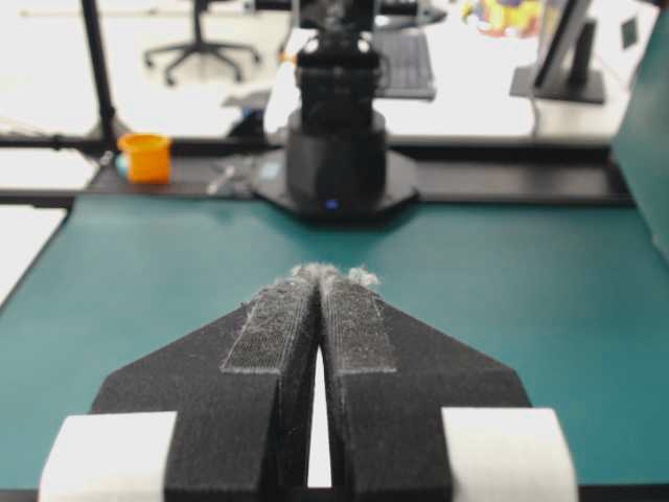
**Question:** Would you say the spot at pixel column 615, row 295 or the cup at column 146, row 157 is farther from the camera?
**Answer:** From the camera's viewpoint, the farther of the spot at pixel column 615, row 295 and the cup at column 146, row 157 is the cup at column 146, row 157.

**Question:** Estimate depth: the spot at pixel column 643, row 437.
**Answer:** From the lens, the spot at pixel column 643, row 437 is about 515 millimetres away.

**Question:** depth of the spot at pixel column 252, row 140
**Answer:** Measured from the camera, the spot at pixel column 252, row 140 is 945 millimetres away.

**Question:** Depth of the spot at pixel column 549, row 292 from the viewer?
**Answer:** In camera coordinates, the spot at pixel column 549, row 292 has a depth of 680 millimetres.

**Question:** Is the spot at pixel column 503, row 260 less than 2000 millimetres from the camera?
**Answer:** yep

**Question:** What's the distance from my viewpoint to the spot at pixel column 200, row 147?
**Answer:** The spot at pixel column 200, row 147 lies at roughly 926 millimetres from the camera.

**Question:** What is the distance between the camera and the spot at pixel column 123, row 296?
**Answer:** Relative to the camera, the spot at pixel column 123, row 296 sits at a depth of 633 millimetres.

